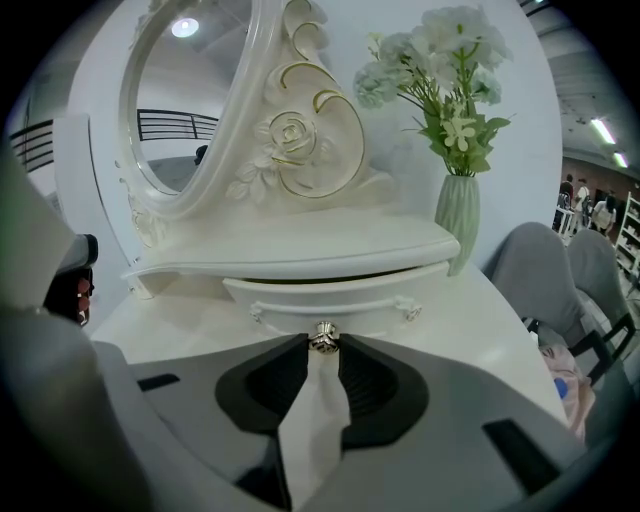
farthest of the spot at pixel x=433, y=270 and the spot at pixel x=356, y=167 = The spot at pixel x=356, y=167
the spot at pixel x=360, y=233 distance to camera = 11 cm
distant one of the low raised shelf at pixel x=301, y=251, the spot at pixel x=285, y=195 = The spot at pixel x=285, y=195
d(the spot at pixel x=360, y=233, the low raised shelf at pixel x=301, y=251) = 5 cm
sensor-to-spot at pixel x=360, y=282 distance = 10 cm
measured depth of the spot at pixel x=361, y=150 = 15 cm
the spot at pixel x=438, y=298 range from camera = 15 cm
